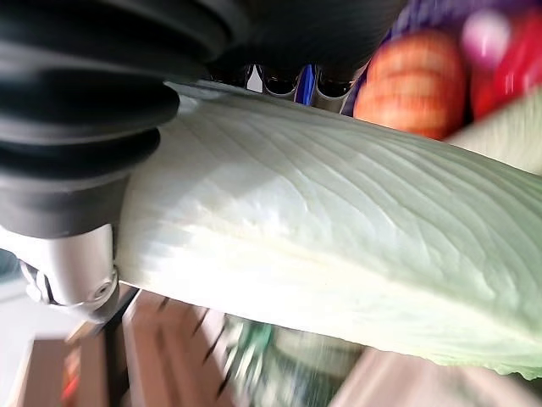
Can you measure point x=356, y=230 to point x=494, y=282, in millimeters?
The distance from point x=356, y=230 to point x=494, y=282 is 48 millimeters.

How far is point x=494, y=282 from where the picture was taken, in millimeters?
Point x=494, y=282 lies at roughly 83 millimeters from the camera.

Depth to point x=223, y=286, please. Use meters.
Seen from the camera, point x=223, y=286 lies at a depth of 0.093 meters.

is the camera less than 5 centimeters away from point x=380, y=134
No.

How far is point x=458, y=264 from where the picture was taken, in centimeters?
Seen from the camera, point x=458, y=264 lies at a depth of 8.1 centimeters.

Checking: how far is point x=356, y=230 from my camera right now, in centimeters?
Point x=356, y=230 sits 7.8 centimeters from the camera.

